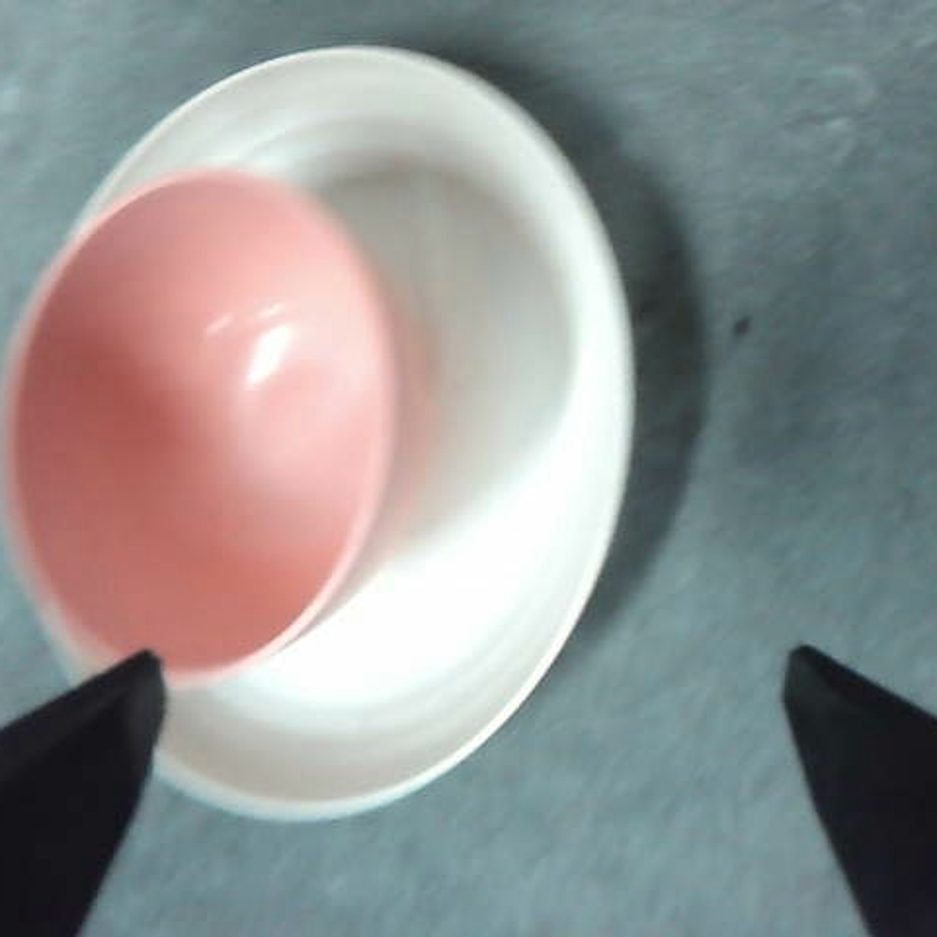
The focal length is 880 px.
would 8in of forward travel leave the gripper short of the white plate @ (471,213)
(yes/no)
no
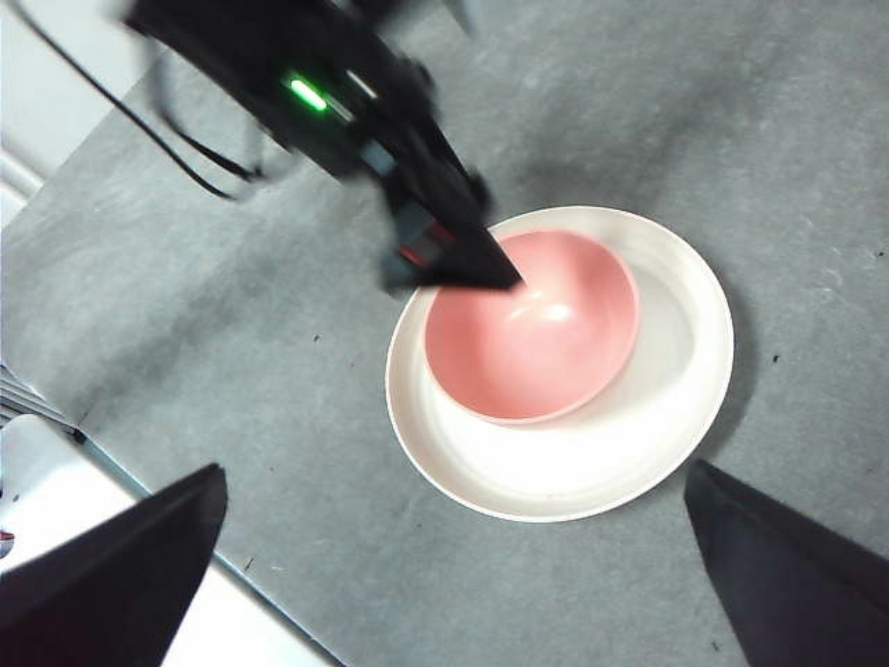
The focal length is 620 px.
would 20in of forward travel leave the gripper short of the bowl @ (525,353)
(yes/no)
no
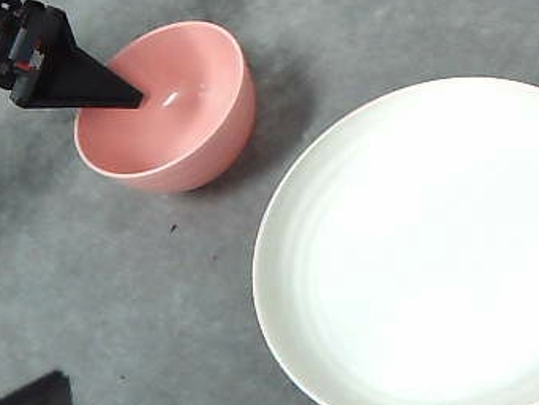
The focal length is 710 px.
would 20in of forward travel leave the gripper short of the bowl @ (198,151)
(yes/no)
no
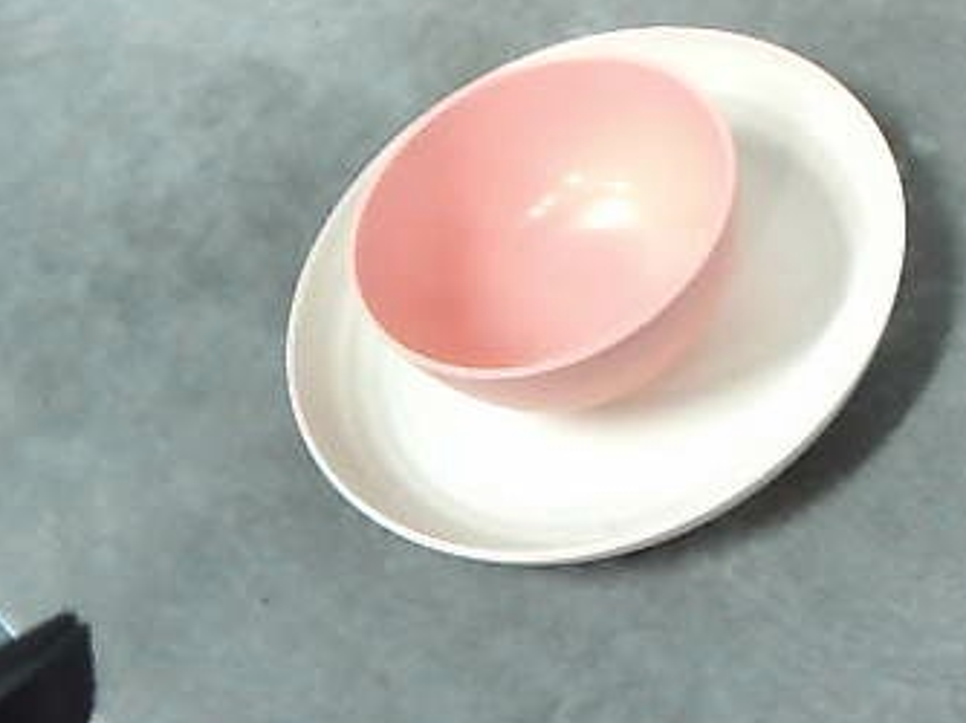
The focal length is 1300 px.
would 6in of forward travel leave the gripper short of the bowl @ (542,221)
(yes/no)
yes
